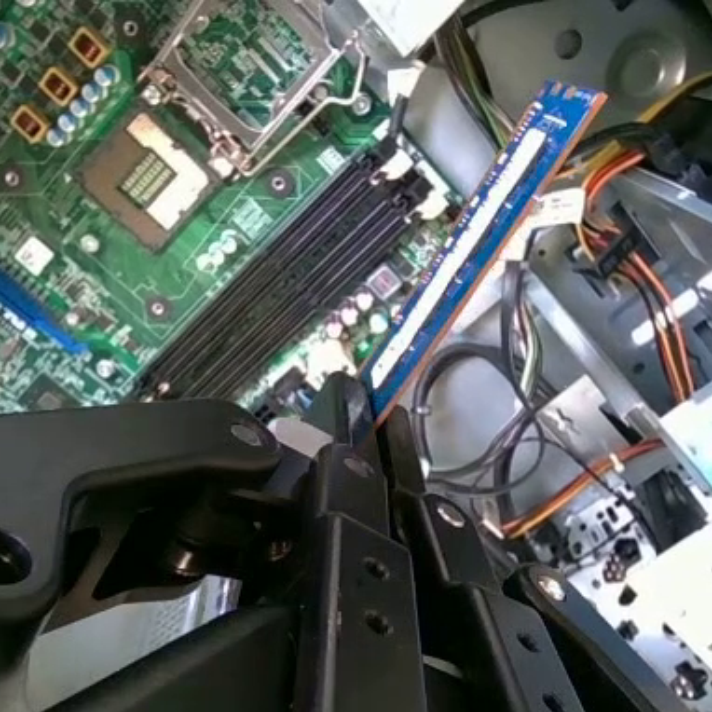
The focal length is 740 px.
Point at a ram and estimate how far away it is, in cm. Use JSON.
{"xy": [478, 245], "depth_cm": 14.7}
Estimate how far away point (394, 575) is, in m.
0.094
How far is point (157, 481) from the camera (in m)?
0.094
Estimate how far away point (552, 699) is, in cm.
8.4
